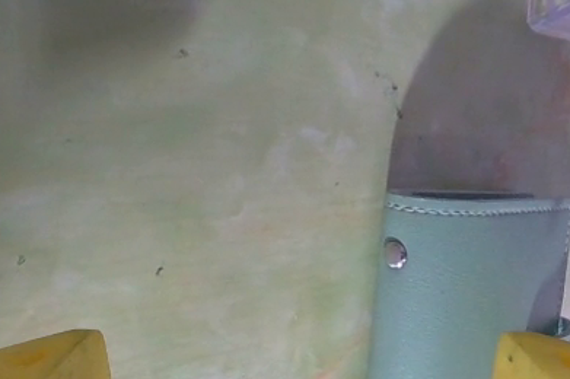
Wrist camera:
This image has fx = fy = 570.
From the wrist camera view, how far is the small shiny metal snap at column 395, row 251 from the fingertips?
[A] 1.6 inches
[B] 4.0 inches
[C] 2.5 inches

[C]

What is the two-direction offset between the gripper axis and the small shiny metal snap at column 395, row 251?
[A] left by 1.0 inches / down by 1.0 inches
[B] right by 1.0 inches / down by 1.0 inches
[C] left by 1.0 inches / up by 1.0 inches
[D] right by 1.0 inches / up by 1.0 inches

[B]

